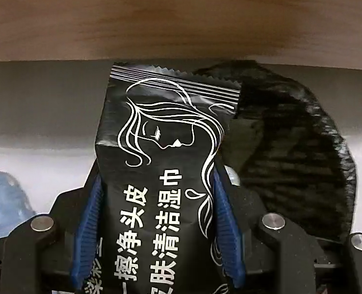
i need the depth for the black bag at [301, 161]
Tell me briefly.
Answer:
About 13.8 inches.
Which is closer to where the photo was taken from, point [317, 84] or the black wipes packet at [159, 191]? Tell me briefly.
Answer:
the black wipes packet at [159, 191]
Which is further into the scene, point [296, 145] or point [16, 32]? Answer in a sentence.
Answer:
It's point [296, 145].
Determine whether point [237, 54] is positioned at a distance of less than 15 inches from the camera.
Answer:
yes
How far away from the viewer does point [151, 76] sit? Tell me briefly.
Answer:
Depth: 5.2 inches.
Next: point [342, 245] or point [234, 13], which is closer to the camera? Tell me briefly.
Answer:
Should be point [342, 245].
